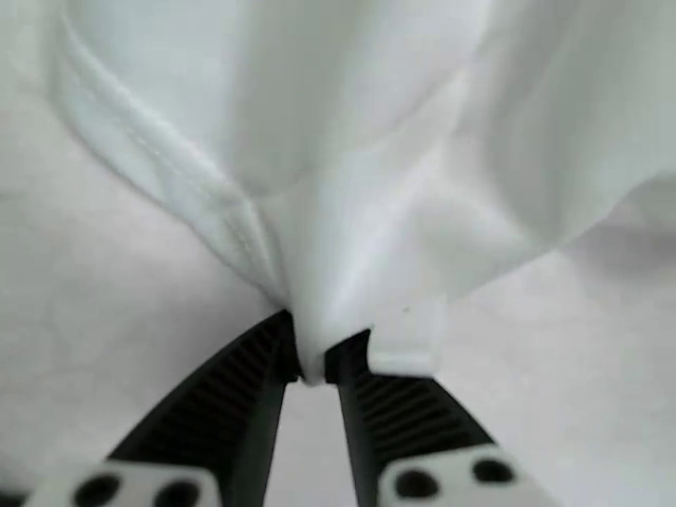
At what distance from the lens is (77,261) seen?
0.378ft

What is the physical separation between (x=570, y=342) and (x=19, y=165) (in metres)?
0.140

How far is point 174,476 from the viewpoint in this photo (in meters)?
0.084

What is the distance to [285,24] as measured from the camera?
118 mm

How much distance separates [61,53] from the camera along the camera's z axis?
9.6 centimetres

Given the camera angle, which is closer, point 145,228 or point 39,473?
point 145,228

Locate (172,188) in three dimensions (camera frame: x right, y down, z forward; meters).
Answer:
(-0.040, -0.015, 0.125)

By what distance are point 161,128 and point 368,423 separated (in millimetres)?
87

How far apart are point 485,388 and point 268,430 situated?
0.061m

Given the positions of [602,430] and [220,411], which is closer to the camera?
[220,411]

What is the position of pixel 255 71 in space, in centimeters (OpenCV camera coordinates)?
(-1.8, -4.5, 12.2)

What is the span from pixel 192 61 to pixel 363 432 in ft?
0.313

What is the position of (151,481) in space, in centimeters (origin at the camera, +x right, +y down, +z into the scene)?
(-3.0, 4.0, 8.3)

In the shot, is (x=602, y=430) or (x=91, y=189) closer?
(x=91, y=189)

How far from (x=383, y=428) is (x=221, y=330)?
0.048 meters

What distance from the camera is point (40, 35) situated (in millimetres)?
94

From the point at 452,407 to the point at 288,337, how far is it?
0.164 feet

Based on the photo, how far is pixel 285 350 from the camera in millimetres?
137

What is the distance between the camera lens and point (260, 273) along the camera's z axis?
0.448 feet

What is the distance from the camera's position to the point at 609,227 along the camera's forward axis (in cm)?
11.3

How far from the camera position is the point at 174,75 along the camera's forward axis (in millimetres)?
118
